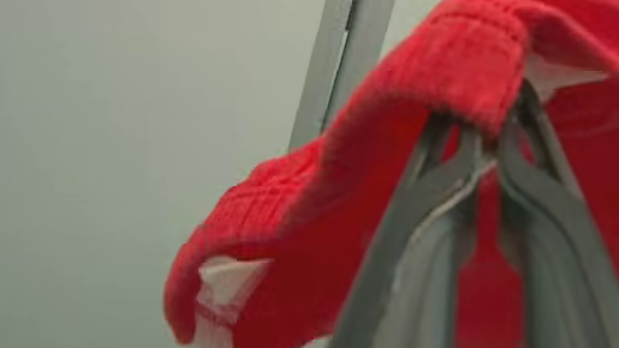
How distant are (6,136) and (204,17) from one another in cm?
15.9

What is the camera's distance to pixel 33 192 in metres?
0.506

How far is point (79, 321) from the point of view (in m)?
0.578

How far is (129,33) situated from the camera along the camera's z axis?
1.565 feet

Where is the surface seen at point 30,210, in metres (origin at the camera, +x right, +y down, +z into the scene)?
(-0.203, 0.023, 0.511)

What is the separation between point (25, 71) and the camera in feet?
1.505

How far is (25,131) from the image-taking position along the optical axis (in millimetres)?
480

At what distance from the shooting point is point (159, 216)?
1.867 ft

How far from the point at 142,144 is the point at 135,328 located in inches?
7.15

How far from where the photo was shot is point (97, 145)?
511 mm

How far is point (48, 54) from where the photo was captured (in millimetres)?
461

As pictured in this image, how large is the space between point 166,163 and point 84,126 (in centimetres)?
7.5

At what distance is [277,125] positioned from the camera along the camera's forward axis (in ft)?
1.893

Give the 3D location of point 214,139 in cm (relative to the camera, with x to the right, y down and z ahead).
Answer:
(-8.1, -3.2, 55.6)

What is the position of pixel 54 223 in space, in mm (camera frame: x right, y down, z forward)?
(-191, 34, 526)
